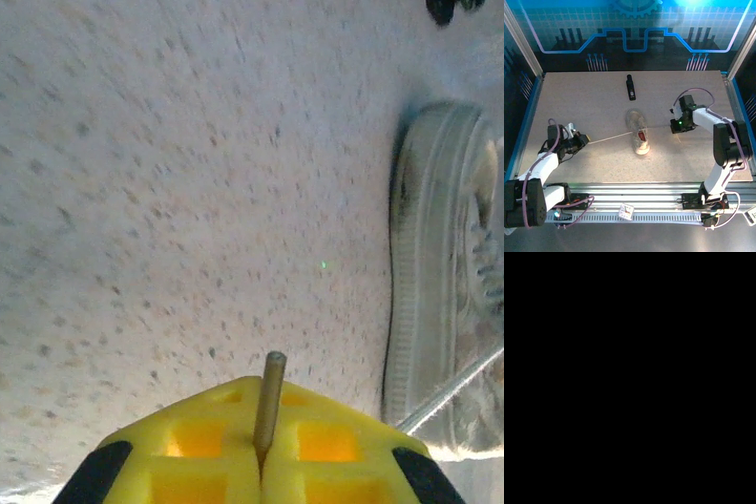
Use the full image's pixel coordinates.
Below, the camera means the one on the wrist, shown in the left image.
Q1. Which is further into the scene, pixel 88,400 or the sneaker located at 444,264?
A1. the sneaker located at 444,264

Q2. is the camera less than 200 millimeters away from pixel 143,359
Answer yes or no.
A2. yes

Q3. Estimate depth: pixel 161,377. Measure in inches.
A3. 6.0 inches

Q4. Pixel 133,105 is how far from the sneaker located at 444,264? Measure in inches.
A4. 8.3 inches

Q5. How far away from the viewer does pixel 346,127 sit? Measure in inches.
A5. 9.3 inches

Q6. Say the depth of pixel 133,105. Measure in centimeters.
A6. 13.8 centimeters

